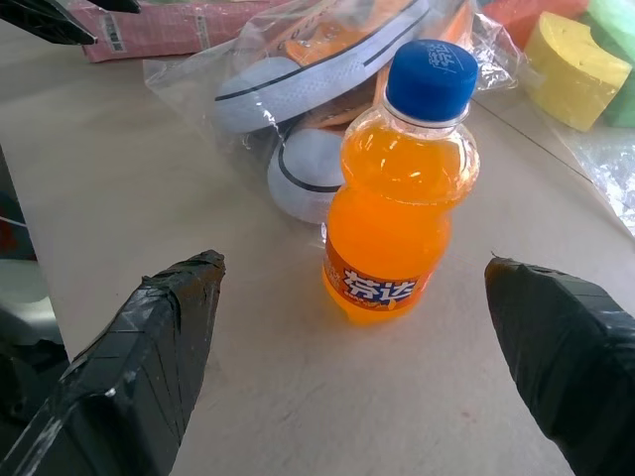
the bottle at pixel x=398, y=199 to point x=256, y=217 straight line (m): 0.131
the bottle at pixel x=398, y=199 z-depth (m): 0.134
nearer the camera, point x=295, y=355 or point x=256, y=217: point x=295, y=355
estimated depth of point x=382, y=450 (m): 0.179
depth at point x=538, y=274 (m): 0.080
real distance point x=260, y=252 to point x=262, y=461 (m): 0.111
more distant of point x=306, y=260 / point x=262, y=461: point x=306, y=260
